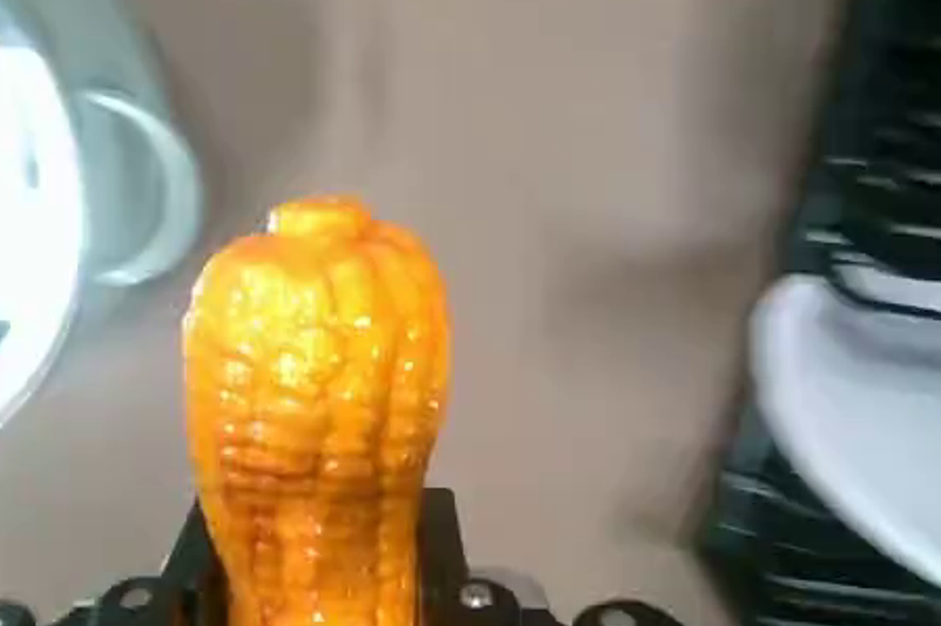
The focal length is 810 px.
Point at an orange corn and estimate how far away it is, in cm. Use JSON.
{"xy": [317, 336], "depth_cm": 11.7}
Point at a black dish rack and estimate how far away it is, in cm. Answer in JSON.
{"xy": [918, 206], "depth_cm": 37.4}
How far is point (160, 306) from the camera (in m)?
0.439
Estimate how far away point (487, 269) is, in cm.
43.1
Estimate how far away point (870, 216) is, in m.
0.376
